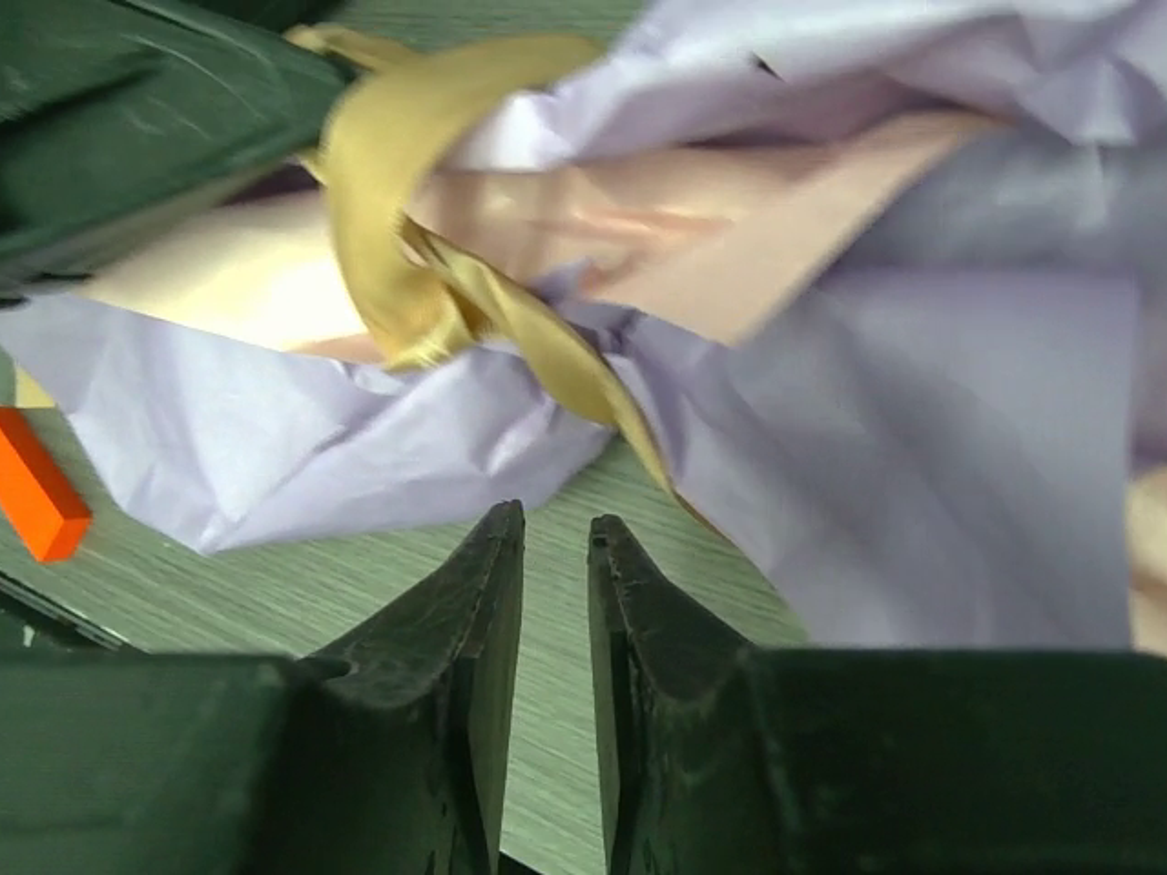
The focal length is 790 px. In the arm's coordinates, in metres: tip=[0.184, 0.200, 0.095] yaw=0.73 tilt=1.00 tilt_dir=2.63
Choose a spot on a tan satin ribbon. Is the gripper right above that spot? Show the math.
Tan satin ribbon: at (431, 305)
Spot straight below the gripper: (690, 510)
Error right in the picture ≈ -0.033 m
Error up in the picture ≈ 0.047 m
Picture right, in the arm's axes = (cos(yaw), sin(yaw)) = (cos(0.73), sin(0.73)) = (0.745, 0.667)
Picture up, in the arm's axes = (-sin(yaw), cos(yaw)) = (-0.667, 0.745)
Move = error right * picture right + error up * picture up = -0.033 * (0.745, 0.667) + 0.047 * (-0.667, 0.745) = (-0.056, 0.013) m
Goal = tip + move = (0.184, 0.200) + (-0.056, 0.013) = (0.128, 0.213) m
Distance to move = sqrt((-0.056)^2 + 0.013^2) = 0.057 m
Lined up (within 0.02 m)? 0.057 >= 0.02, so no
